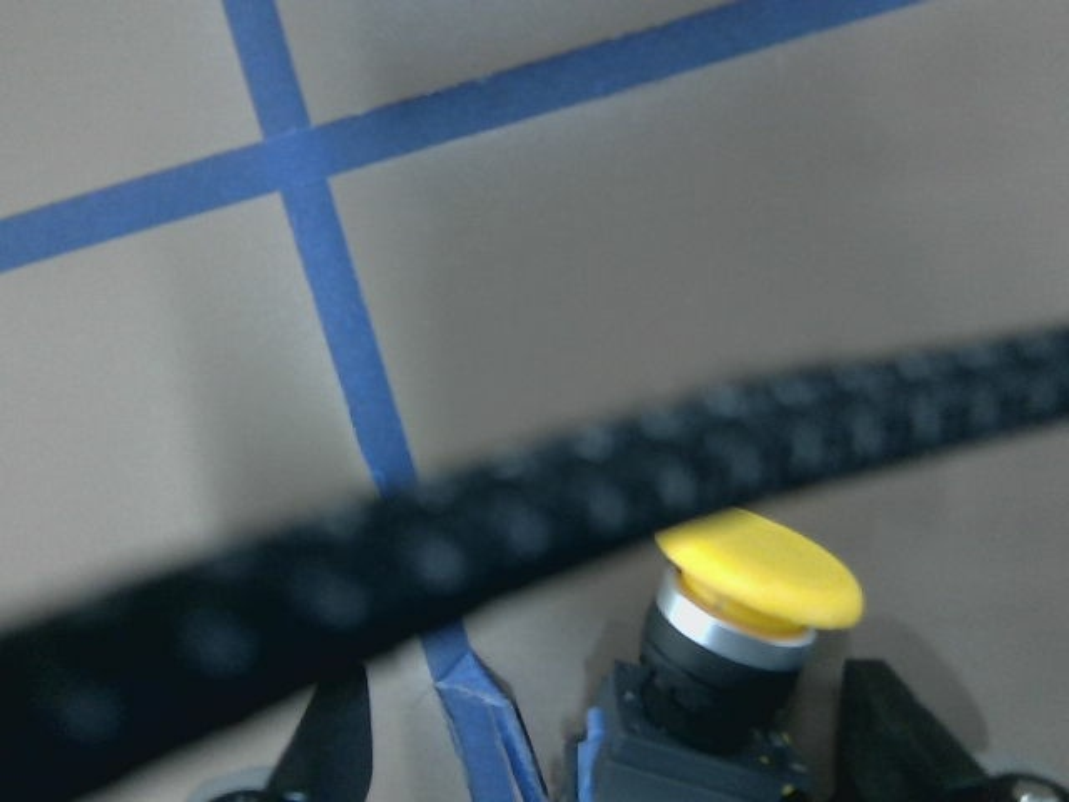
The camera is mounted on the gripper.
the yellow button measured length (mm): 37
